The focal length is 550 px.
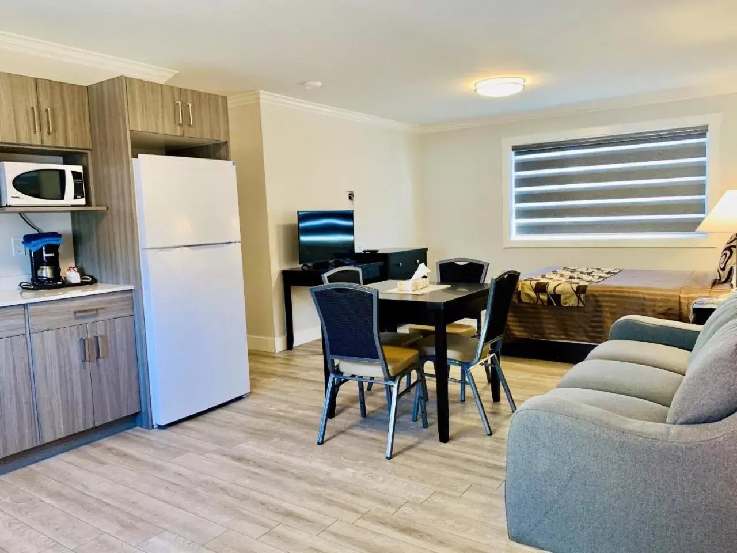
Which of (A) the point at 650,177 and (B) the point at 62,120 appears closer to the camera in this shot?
(B) the point at 62,120

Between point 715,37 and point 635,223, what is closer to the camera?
point 715,37

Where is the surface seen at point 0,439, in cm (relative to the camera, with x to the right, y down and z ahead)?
(-188, 83, 280)

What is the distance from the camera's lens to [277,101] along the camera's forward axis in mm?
5113

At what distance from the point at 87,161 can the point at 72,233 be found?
0.53 meters

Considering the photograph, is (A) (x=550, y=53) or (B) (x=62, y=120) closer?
(B) (x=62, y=120)

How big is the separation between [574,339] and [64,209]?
3.73 meters

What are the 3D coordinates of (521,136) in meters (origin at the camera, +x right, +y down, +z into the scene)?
(1.86, -1.70, 6.64)

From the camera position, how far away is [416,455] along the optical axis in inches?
113

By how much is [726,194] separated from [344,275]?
2.65 m

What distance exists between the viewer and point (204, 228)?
3588 millimetres

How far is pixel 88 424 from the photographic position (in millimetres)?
3197

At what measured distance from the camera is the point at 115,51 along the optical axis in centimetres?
365

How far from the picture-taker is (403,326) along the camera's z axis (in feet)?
18.7

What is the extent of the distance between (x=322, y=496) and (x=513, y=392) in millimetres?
1795

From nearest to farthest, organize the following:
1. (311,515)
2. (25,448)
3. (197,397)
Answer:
(311,515) → (25,448) → (197,397)

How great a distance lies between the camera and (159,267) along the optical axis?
131 inches

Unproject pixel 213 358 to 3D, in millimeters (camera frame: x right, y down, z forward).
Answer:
(-1041, 546, 3682)

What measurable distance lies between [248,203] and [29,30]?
2.29 metres

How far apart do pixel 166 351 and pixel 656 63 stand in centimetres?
441

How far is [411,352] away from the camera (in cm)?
309

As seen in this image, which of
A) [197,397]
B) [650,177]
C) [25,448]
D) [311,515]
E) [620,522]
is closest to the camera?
[620,522]

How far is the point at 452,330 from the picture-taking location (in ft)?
12.2
